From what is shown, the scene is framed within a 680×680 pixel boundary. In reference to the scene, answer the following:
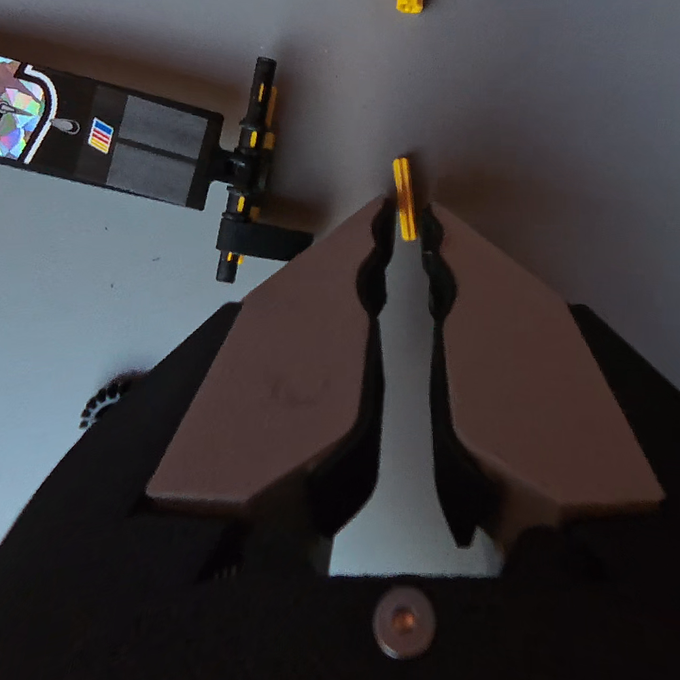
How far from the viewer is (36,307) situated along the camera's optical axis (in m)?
0.15

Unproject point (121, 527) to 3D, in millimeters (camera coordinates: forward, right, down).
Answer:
(69, -24, 21)

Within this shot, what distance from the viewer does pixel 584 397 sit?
7.6 centimetres

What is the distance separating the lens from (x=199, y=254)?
0.15m

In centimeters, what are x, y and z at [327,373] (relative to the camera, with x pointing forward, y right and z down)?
(8.4, -0.1, 0.4)

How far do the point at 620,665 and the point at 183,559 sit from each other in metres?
0.04

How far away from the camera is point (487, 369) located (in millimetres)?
81

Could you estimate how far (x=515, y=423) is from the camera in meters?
0.07

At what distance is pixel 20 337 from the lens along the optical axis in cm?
15.7

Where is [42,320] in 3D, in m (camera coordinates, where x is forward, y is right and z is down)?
(0.156, -0.079, -0.008)

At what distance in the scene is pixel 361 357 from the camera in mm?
87

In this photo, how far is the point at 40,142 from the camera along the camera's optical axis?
0.12 meters

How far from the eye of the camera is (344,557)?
0.581ft
